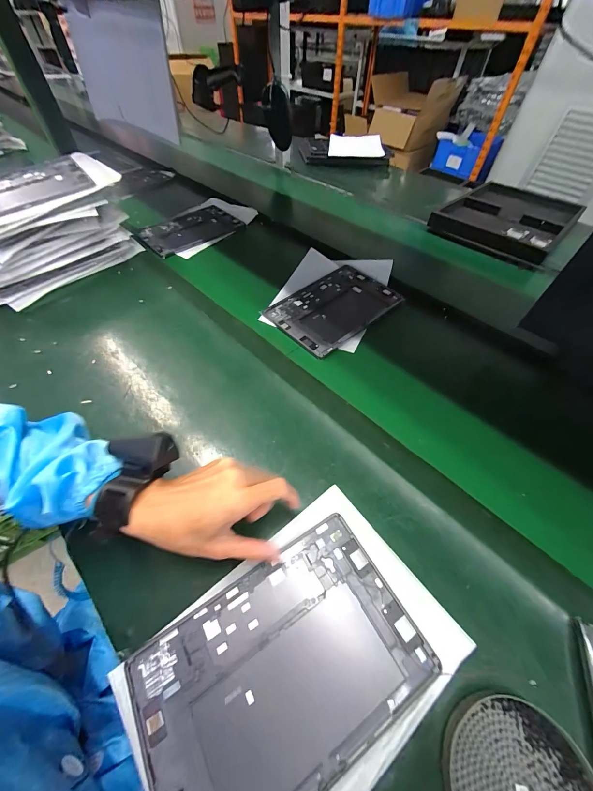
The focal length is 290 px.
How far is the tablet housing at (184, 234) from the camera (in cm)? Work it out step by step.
Edge pixels: (143, 244), (234, 217)
Actual size parallel to the image plane ≈ 26.0 cm
Apparent size = √((234 - 143)² + (244 - 217)²) = 95 px
Distance = focal length · actual size / apparent size = 290 · 26.0 / 95 = 79.4 cm
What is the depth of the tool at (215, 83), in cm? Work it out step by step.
Edge pixels: (191, 84), (241, 84)
Actual size parallel to the image plane ≈ 15.2 cm
Apparent size = 241 - 191 = 50 px
Distance = focal length · actual size / apparent size = 290 · 15.2 / 50 = 88.2 cm
